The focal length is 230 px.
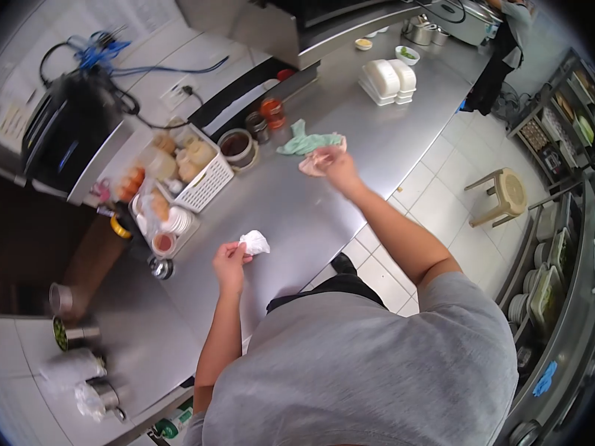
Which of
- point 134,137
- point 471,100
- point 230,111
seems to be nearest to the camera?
point 134,137

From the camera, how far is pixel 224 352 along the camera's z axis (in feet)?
1.148

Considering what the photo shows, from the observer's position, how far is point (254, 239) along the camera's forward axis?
511 mm

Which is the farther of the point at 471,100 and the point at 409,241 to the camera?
the point at 471,100

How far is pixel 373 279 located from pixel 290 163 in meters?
0.986

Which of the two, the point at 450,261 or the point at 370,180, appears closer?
the point at 450,261

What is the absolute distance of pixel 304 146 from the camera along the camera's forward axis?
628 mm

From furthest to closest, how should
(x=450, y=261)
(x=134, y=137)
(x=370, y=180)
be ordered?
(x=370, y=180)
(x=134, y=137)
(x=450, y=261)

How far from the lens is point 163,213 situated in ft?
1.816

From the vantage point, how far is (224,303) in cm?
41.2

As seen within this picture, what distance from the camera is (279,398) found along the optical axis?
0.573ft

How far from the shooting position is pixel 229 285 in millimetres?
429

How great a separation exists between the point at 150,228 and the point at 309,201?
462 mm

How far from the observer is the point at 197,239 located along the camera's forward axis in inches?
25.58

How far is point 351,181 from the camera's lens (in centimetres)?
40.3

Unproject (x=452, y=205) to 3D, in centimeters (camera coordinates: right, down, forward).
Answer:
(117.1, -14.0, 142.3)

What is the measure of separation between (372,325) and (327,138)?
0.557 meters

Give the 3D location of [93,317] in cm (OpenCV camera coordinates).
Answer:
(-91.1, 42.2, 64.7)

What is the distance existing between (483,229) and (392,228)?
1612 millimetres

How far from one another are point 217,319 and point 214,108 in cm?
64.7

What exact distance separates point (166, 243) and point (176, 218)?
7.4 centimetres

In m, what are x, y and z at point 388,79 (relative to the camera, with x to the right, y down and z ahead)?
(0.287, -0.446, 0.565)

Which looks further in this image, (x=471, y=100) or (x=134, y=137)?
(x=471, y=100)
